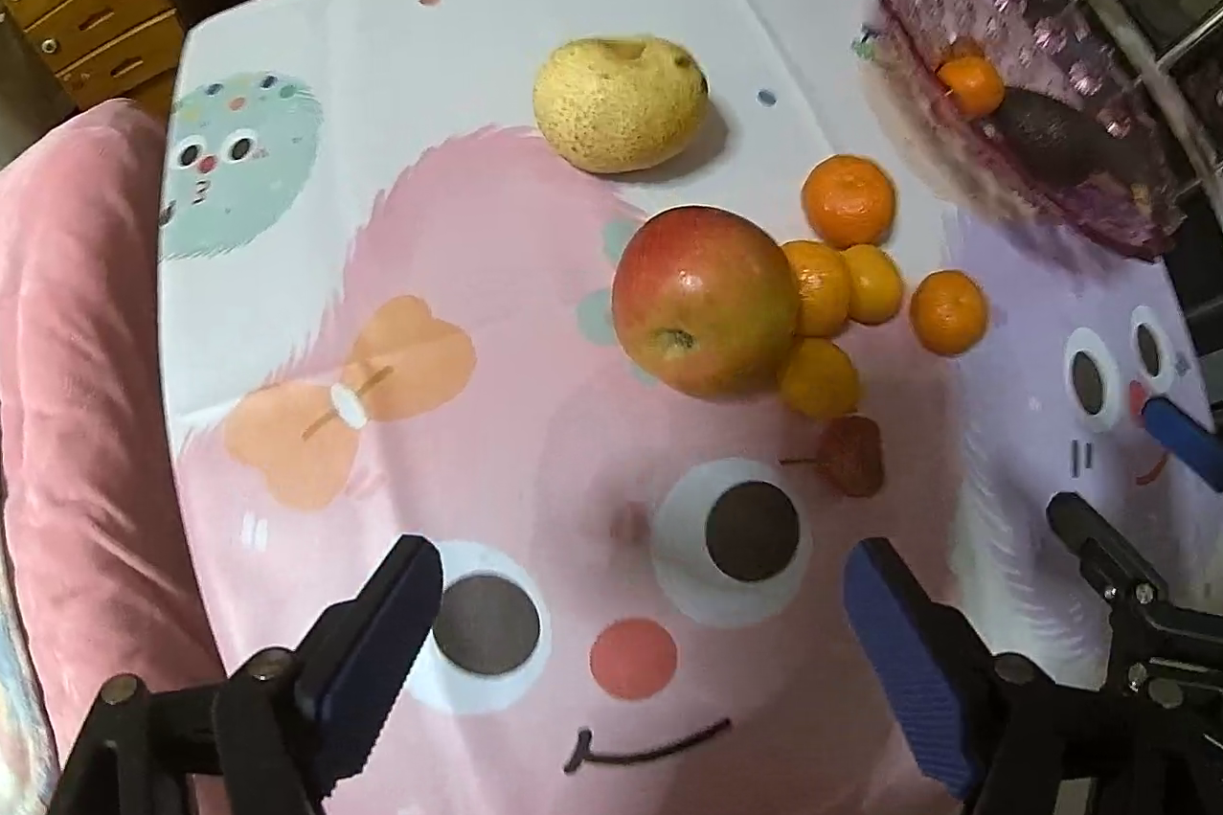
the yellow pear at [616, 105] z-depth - 20.9 centimeters.
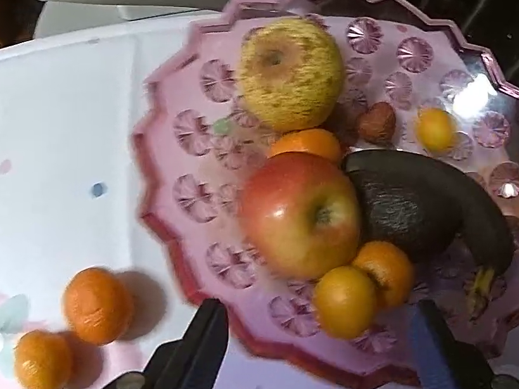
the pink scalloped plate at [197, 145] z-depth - 22.7 centimeters.
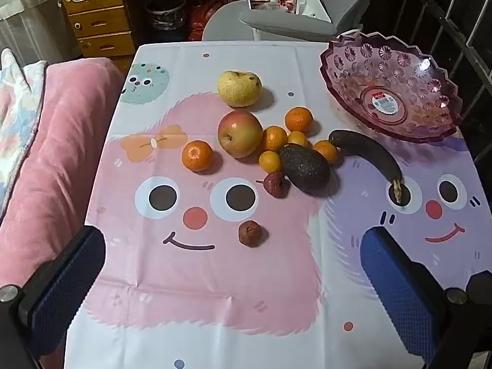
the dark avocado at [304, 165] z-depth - 40.7 centimeters.
